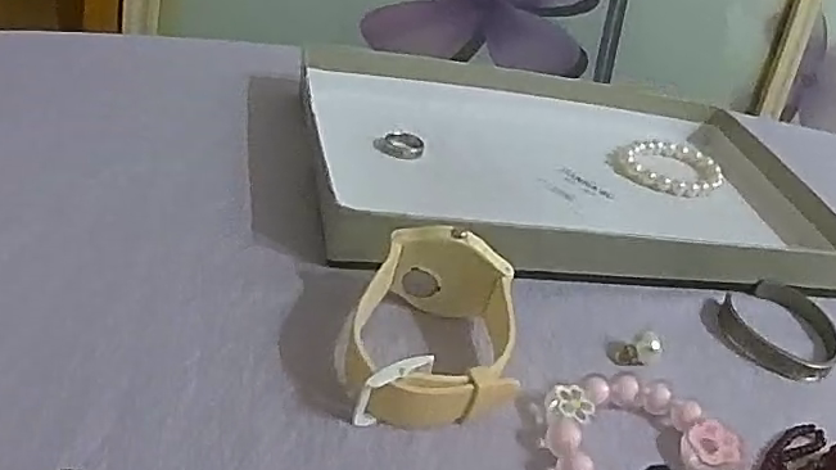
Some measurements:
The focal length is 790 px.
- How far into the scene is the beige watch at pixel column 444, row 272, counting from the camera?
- The beige watch at pixel column 444, row 272 sits about 11.4 in away.
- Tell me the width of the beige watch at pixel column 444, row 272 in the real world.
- Something like 2.4 in.
